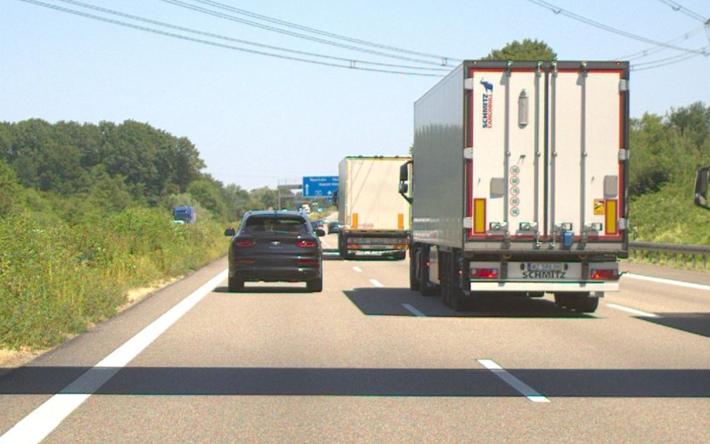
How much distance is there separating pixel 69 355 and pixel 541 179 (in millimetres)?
11841

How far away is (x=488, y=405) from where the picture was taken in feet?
66.3

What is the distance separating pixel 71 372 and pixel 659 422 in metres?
7.36

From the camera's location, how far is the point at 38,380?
22.6 metres

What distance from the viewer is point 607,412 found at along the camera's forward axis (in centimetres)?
1947

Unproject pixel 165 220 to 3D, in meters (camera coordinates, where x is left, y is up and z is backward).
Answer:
(5.13, 0.05, -64.86)

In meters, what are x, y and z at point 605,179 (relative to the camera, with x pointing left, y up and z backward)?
(-3.79, 0.63, -36.59)

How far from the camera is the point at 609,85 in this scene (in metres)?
36.5

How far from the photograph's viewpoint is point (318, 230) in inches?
1915

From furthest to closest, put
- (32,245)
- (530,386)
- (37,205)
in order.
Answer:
(37,205) → (32,245) → (530,386)

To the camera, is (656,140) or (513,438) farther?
(656,140)

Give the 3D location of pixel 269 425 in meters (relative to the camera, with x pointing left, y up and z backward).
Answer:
(0.64, -1.52, -18.01)

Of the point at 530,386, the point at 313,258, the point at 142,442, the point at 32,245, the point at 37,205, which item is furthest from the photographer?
the point at 313,258

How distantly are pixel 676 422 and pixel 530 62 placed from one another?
18.2m

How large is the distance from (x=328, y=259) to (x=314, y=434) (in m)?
31.6

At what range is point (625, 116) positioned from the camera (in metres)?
36.6

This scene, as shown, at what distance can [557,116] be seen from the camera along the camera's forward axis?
120 feet

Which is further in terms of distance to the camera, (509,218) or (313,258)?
(313,258)

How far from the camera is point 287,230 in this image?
4867 cm

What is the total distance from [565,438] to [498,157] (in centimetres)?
1968

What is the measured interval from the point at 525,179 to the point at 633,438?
19.6 m

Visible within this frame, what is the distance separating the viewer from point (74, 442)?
16.5 m

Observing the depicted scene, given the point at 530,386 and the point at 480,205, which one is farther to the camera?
the point at 480,205
